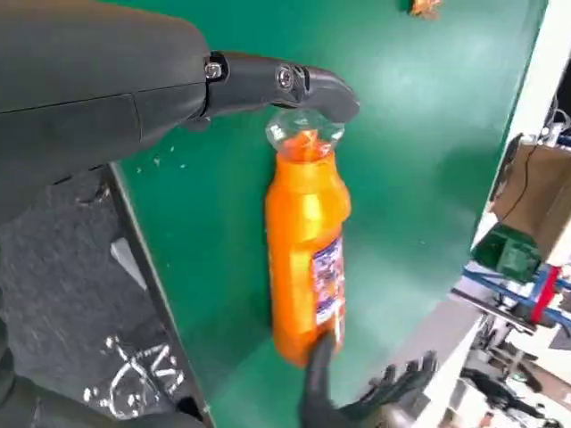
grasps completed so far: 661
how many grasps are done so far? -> 661 grasps
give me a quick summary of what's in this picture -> A black robotic gripper is reaching around an orange bottle with a clear top on a green surface, with a cluttered work area in the background.
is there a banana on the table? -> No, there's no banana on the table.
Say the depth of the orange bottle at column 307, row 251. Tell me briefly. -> Approximately 0.342m.
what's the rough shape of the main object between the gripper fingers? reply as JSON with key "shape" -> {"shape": "roughly cylindrical, narrowing at one end"}
